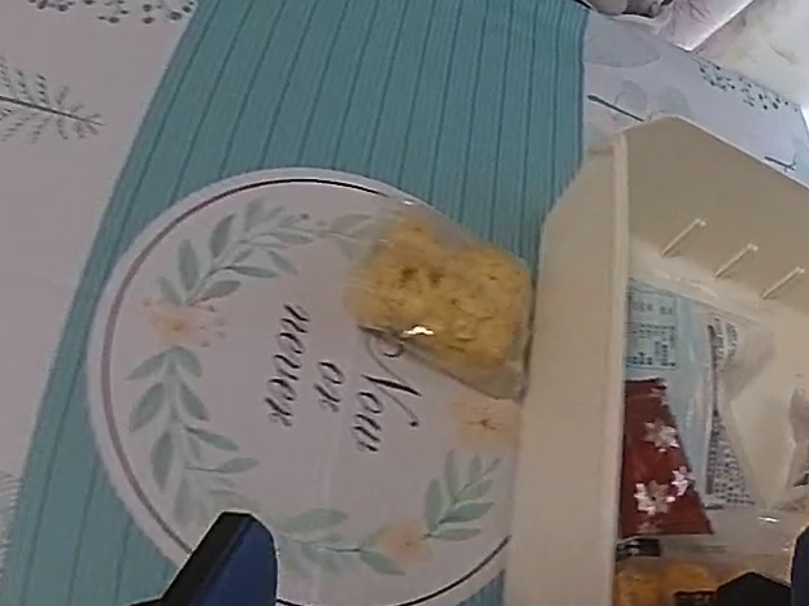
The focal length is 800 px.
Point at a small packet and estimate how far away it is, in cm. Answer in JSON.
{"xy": [439, 290], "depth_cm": 33.6}
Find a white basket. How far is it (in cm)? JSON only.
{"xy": [677, 208], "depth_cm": 41.8}
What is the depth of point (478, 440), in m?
0.35
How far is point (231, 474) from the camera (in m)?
0.29
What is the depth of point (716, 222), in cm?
42.4
